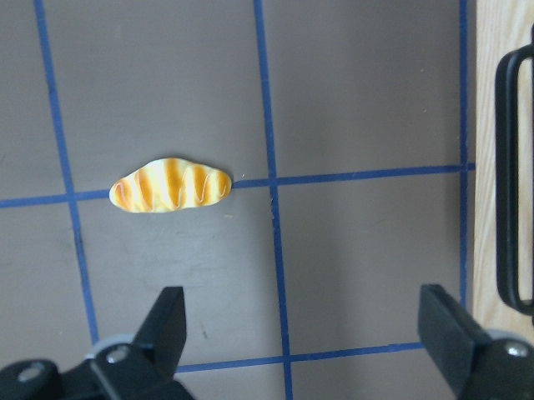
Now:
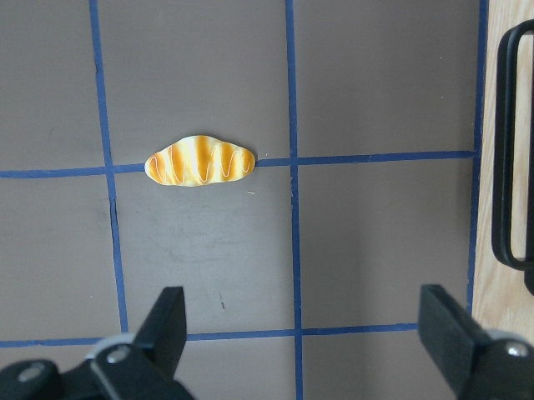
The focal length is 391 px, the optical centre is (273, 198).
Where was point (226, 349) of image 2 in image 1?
[209, 380]
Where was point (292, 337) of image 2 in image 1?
[280, 365]
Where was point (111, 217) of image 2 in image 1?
[77, 248]
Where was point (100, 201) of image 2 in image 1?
[63, 232]
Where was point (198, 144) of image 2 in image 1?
[167, 169]
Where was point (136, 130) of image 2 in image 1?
[99, 154]
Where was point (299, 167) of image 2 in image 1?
[279, 187]
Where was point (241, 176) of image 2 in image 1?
[217, 200]
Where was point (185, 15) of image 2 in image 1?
[147, 26]
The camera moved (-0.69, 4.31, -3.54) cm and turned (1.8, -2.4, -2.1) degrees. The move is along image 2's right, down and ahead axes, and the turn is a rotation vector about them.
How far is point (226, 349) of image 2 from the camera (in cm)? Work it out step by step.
Match in image 1: (209, 380)
Lens distortion: small
With the camera's turn undone = (209, 380) rotated by (-1.8, 2.4, 2.1) degrees = (218, 392)
Shift in y = 392 - 349 = 43 px
Pixels from centre = 392 - 198 = 194 px
Depth = (focal length * move down - pixels from centre * move ahead) / shift = (391 * 4.31 - 194 * (-3.54)) / 43 = (1685.21 - (-686.76)) / 43 = 2371.97 / 43 = 55.2 cm
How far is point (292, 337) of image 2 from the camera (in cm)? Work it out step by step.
Match in image 1: (280, 365)
Lens distortion: small
With the camera's turn undone = (280, 365) rotated by (-1.8, 2.4, 2.1) degrees = (290, 380)
Shift in y = 380 - 337 = 43 px
Pixels from centre = 380 - 198 = 182 px
Depth = (focal length * move down - pixels from centre * move ahead) / shift = (391 * 4.31 - 182 * (-3.54)) / 43 = (1685.21 - (-644.28)) / 43 = 2329.49 / 43 = 54.2 cm
